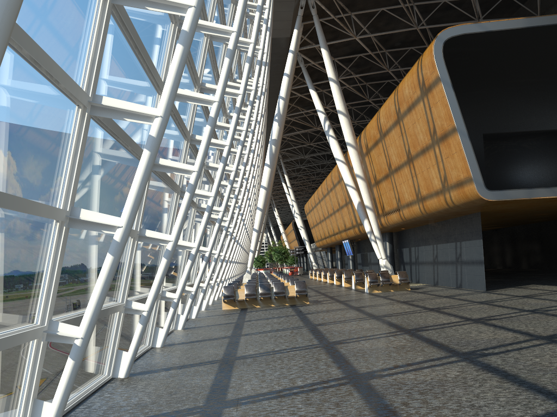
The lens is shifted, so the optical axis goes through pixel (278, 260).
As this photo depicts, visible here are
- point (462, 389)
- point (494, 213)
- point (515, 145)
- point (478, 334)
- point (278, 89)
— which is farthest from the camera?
point (278, 89)

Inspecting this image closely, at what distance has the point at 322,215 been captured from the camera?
143 feet

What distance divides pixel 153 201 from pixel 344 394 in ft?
15.4

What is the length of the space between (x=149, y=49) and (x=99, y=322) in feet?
12.2

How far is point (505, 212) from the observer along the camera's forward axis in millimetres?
19375

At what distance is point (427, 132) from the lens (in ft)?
54.4

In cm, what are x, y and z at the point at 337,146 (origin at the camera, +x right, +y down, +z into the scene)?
(347, -672, 2819)

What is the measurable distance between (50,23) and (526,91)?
21739 millimetres

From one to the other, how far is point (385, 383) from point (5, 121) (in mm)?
4825

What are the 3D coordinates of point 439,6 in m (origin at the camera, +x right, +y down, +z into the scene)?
(10.12, -16.04, 30.20)

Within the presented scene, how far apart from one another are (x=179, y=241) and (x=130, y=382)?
3.79m

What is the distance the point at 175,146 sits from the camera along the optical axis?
358 inches

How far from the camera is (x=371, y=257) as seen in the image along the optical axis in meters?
36.3

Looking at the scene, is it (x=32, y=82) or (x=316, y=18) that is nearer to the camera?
(x=32, y=82)

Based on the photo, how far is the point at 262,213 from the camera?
25055 mm

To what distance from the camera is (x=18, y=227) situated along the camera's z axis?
152 inches

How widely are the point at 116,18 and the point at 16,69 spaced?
205 cm

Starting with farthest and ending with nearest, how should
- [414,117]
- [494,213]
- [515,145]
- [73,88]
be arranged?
[515,145] → [494,213] → [414,117] → [73,88]

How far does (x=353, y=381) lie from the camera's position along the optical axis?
613 cm

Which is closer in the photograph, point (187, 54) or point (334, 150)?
point (187, 54)

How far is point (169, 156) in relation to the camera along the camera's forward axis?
8.76 meters

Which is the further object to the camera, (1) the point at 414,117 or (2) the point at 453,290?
(2) the point at 453,290

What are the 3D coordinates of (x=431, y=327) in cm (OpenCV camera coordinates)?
(323, 142, 1015)
